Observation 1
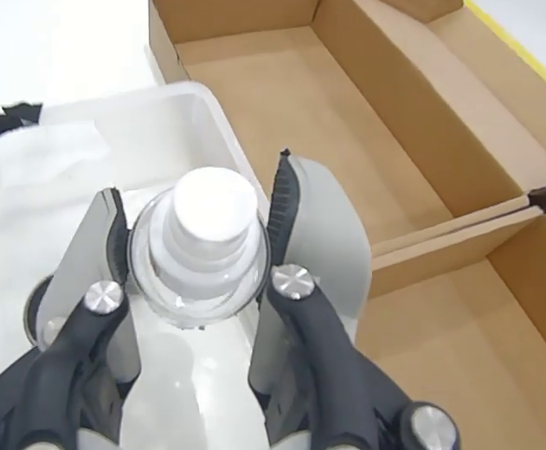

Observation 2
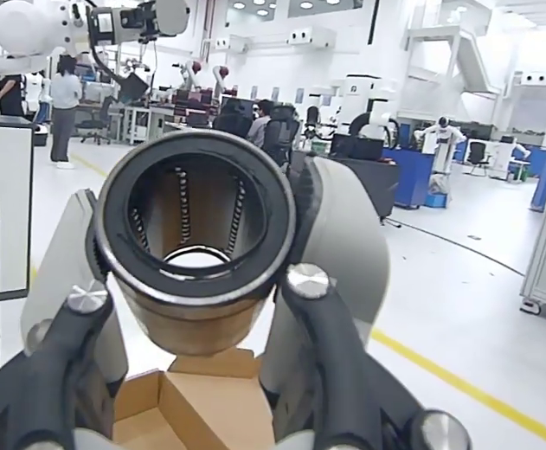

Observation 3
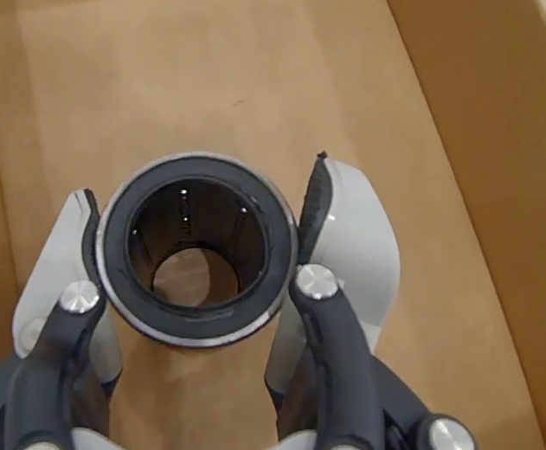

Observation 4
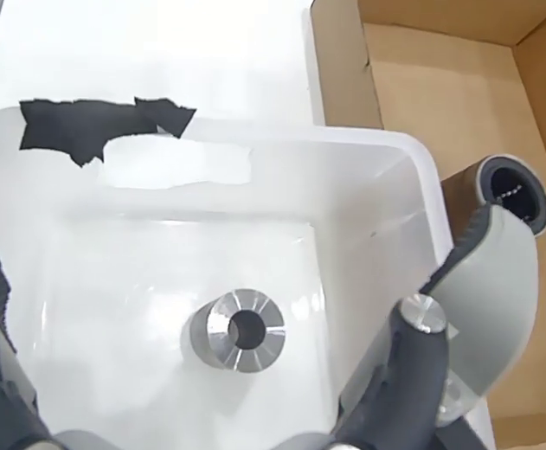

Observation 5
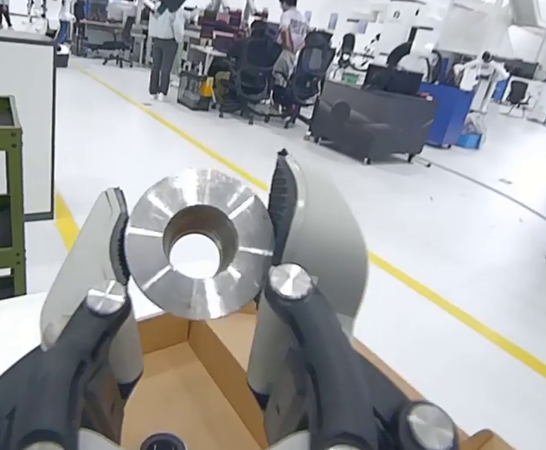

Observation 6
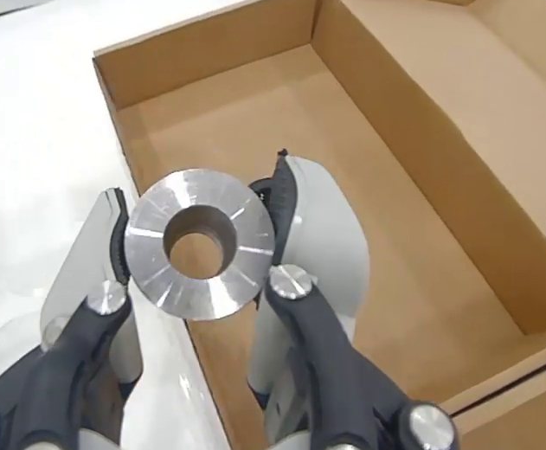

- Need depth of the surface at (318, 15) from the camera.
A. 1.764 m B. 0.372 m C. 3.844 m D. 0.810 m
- B
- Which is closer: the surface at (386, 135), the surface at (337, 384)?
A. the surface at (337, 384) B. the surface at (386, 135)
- A
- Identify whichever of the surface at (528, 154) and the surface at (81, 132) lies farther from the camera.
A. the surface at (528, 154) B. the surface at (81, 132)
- B
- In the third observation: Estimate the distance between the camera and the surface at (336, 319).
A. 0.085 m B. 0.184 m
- A
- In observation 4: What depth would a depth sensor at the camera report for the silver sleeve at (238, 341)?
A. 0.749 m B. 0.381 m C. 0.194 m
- C
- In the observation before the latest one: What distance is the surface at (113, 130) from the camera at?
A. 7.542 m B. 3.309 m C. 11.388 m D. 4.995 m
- B
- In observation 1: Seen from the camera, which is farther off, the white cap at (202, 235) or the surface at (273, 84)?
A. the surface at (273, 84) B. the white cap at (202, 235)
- A
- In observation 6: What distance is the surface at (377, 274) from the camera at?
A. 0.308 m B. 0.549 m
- A
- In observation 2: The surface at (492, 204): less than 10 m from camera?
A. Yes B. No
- A
